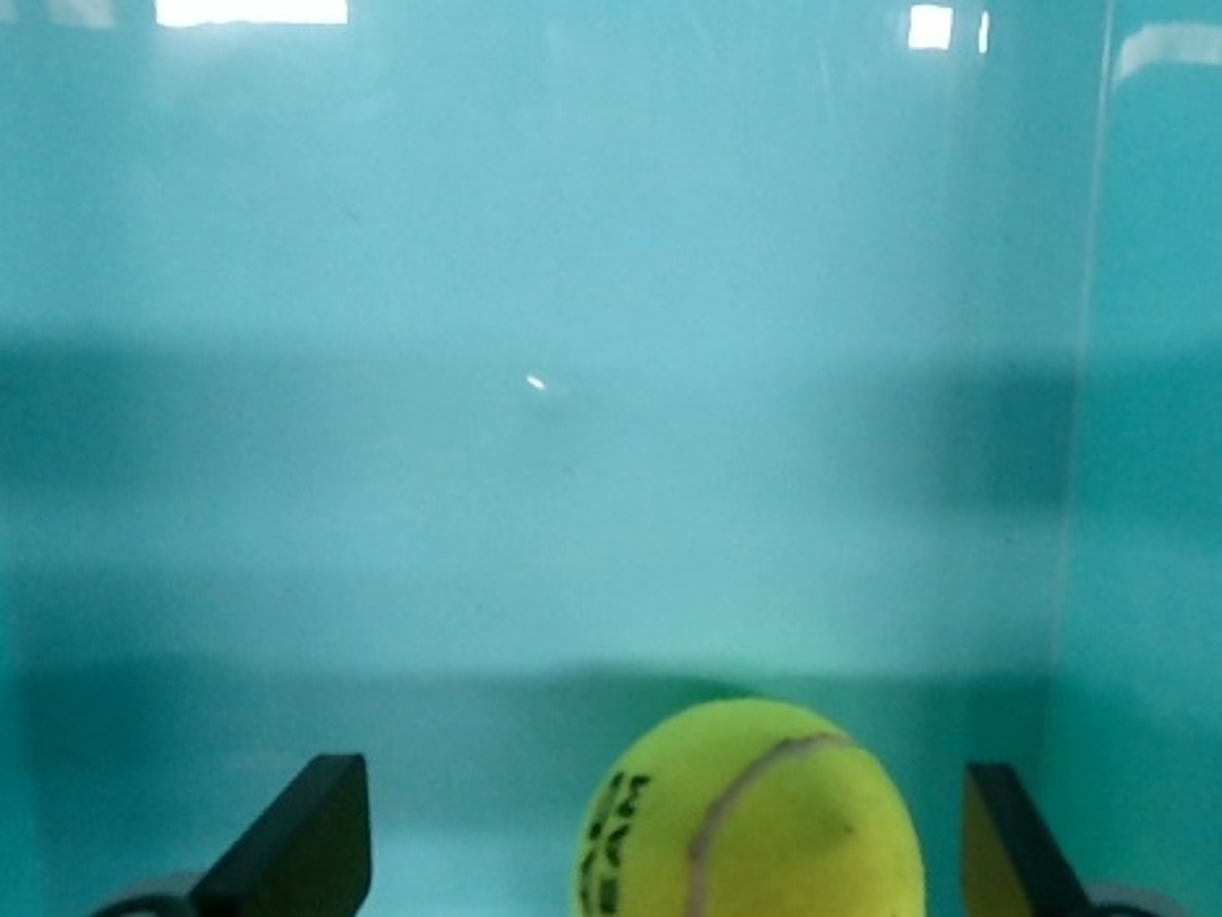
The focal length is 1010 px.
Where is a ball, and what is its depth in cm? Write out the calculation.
Position in the image: (745, 863)
Edges: (575, 868), (923, 868)
Span in pixels = 923 - 575 = 348 px
True span ~ 6.2 cm
Distance = focal length * true span / span in pixels = 1010 * 6.2 / 348 = 18.0 cm
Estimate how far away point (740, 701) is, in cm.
19.8
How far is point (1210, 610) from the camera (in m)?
0.172
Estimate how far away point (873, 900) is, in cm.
17.0
